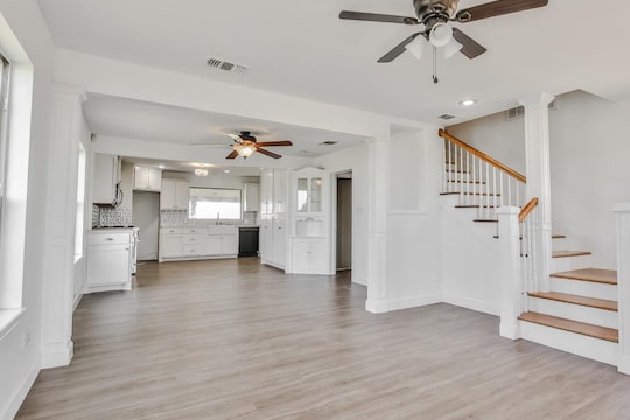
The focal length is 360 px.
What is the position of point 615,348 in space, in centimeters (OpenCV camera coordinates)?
(241, 111, 278)

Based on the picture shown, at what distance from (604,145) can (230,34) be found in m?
4.33

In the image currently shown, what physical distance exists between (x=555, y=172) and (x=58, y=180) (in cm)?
538

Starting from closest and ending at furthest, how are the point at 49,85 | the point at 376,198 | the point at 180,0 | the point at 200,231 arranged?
1. the point at 180,0
2. the point at 49,85
3. the point at 376,198
4. the point at 200,231

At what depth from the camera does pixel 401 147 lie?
552 cm

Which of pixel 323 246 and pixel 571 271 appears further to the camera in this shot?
pixel 323 246

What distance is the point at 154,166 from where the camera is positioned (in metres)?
8.52

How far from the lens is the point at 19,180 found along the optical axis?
7.68 feet

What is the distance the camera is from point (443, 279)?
5024 millimetres

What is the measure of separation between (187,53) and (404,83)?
201 centimetres

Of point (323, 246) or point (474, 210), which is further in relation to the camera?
point (323, 246)

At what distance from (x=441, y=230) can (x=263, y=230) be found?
16.9 ft

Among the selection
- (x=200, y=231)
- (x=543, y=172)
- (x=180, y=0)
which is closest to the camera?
(x=180, y=0)

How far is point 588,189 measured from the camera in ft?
13.8

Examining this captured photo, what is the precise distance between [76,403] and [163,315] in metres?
2.03

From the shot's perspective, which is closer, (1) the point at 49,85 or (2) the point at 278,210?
(1) the point at 49,85

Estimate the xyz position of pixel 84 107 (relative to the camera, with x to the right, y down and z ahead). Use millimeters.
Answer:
(-2567, -1146, 4157)

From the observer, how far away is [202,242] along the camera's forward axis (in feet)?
31.9

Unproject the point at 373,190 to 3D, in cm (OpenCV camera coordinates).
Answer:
(76, -25, 456)

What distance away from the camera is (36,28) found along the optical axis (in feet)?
7.92

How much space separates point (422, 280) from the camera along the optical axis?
4.91m

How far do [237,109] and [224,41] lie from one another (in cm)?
93

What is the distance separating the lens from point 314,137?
5393mm
